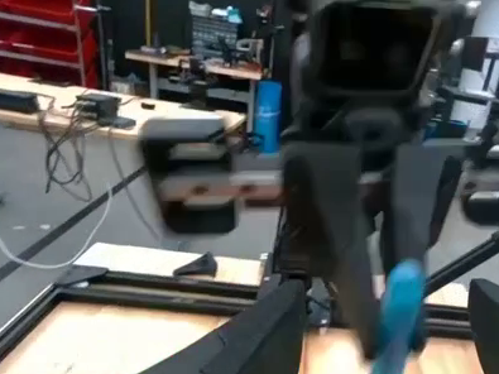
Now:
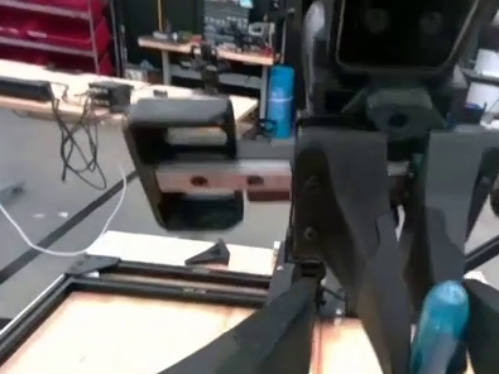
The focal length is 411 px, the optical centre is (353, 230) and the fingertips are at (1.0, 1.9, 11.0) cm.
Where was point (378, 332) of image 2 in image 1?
[353, 318]
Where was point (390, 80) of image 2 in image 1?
[365, 101]
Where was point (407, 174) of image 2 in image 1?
[383, 182]
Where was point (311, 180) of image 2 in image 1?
[295, 188]
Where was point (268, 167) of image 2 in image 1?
[259, 177]
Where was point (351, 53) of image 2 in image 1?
[332, 79]
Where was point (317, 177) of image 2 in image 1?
[300, 185]
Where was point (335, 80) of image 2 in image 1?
[318, 101]
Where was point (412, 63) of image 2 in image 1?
[383, 87]
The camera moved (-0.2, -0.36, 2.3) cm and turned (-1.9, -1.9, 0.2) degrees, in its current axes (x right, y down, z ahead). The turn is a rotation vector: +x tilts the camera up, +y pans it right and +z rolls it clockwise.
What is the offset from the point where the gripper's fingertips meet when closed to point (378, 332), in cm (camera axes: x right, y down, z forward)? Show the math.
Match in image 1: (353, 318)
Lens distortion: small
Without the rotation = (353, 318) rotated by (1.9, 1.9, -0.2) degrees = (367, 304)
Disparity in y = 304 - 332 = -28 px
Pixels from centre = 304 - 230 = 74 px
Depth = (focal length · move down - pixels from centre · move ahead) / disparity = (411 · (-0.36) - 74 · 2.3) / (-28) = (-147.96 - 170.2) / (-28) = -318.16 / (-28) = 11.4 cm
Right of the camera = (x - centre x) · depth / focal length = (378 - 353) · 11.4 / 411 = 0.7 cm
Down from the camera = (y - centre y) · depth / focal length = (332 - 230) · 11.4 / 411 = 2.8 cm
From the fingertips = (right, down, depth) - fingertips = (0.7, 2.8, 11.4) - (1.0, 1.9, 11.0) = (-0.3, 0.9, 0.4) cm
Between the fingers? maybe
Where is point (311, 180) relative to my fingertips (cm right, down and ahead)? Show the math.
Match in image 1: (295, 188)
Lens distortion: small
Without the rotation = (295, 188) rotated by (1.9, 1.9, -0.2) degrees = (308, 175)
Disparity in y = 175 - 180 = -5 px, too small to triangulate
Estimated depth ≈ 13.8 cm
Right of the camera = (x - centre x) · depth / focal length = (311 - 353) · 13.8 / 411 = -1.4 cm
Down from the camera = (y - centre y) · depth / focal length = (180 - 230) · 13.8 / 411 = -1.7 cm
From the fingertips = (right, down, depth) - fingertips = (-1.4, -1.7, 13.8) - (1.0, 1.9, 11.0) = (-2.4, -3.6, 2.8) cm
Between the fingers? no
